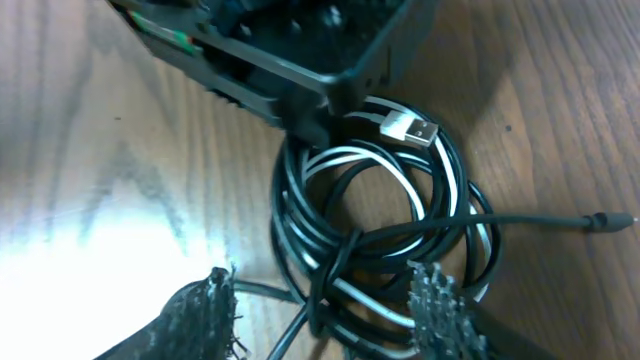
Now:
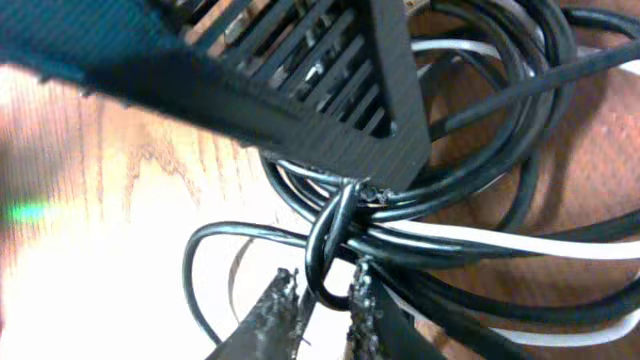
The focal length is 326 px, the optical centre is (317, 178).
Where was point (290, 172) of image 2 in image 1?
[290, 230]
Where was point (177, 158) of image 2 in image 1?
[161, 185]
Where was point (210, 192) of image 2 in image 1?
[192, 225]
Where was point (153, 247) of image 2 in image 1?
[113, 267]
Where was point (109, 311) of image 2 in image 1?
[34, 330]
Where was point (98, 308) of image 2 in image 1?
[17, 326]
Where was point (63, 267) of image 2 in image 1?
out of view
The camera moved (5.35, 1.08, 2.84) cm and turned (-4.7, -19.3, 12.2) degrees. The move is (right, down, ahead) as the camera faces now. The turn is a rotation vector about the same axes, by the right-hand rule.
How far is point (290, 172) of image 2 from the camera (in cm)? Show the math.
Match in image 1: (290, 230)
Lens distortion: small
Corrected for the turn = (290, 230) rotated by (4.7, 19.3, -12.2) degrees = (410, 197)
Parallax in x = 410 - 290 = 120 px
Pixels from centre = 410 - 317 = 93 px
Depth = (focal length * move right - pixels from centre * move ahead) / parallax = (326 * 5.35 - 93 * 2.84) / 120 = (1744.1 - 264.12) / 120 = 1479.98 / 120 = 12.3 cm
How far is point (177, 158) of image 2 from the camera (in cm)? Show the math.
Match in image 1: (161, 185)
Lens distortion: small
Corrected for the turn = (161, 185) rotated by (4.7, 19.3, -12.2) degrees = (282, 178)
Parallax in x = 282 - 177 = 105 px
Pixels from centre = 282 - 317 = -35 px
Depth = (focal length * move right - pixels from centre * move ahead) / parallax = (326 * 5.35 - (-35) * 2.84) / 105 = (1744.1 - (-99.4)) / 105 = 1843.5 / 105 = 17.6 cm
